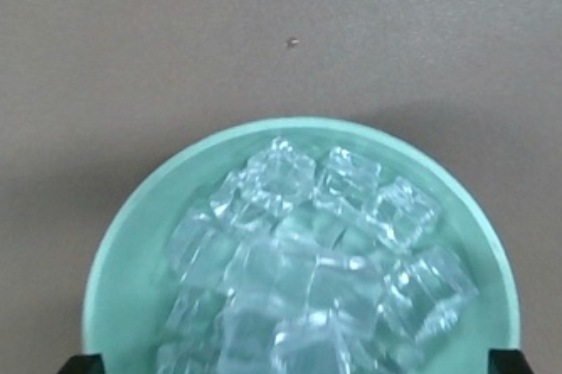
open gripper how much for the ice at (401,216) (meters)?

I'd say 0.019 m.

